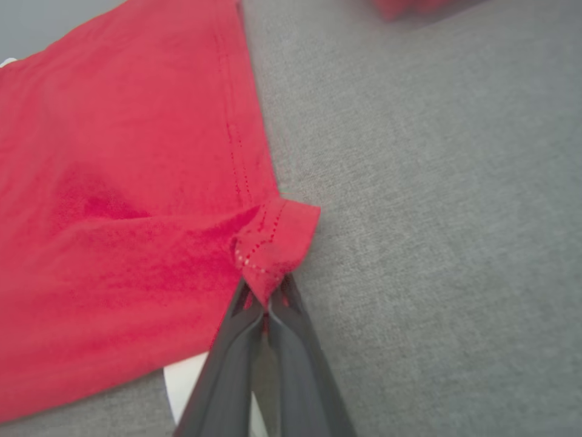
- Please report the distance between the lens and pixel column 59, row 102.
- around 7.1 in
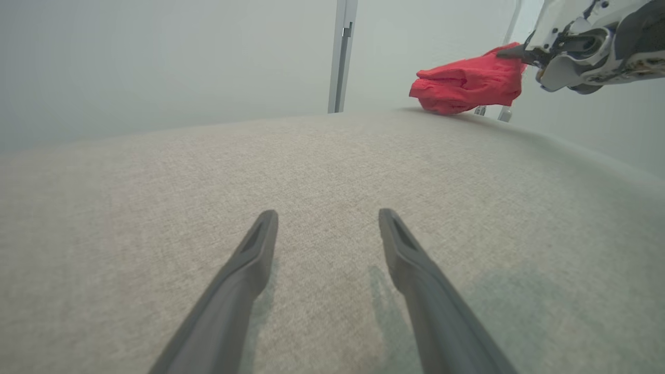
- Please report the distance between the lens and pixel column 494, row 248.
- around 5.4 in
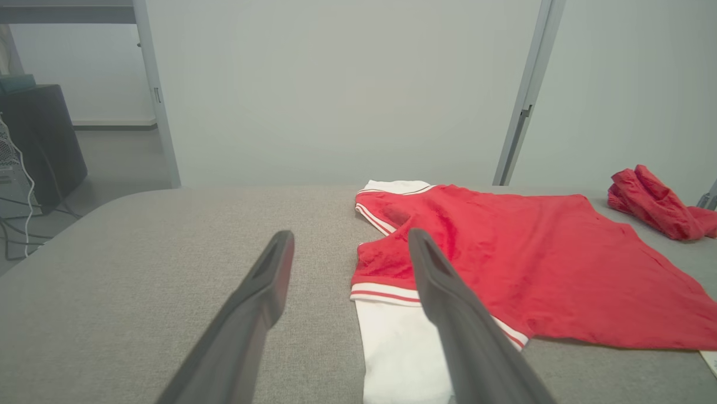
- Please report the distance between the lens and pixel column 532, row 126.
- around 35.3 in
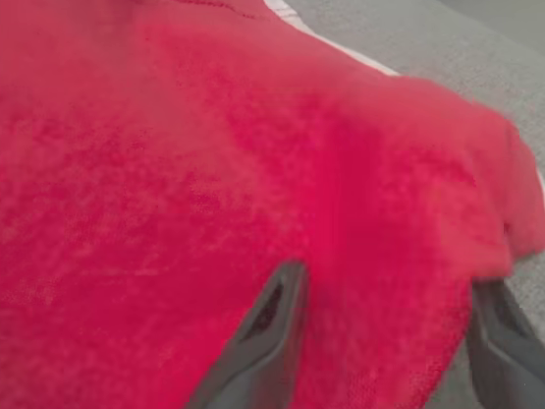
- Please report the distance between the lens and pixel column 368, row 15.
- around 7.4 in
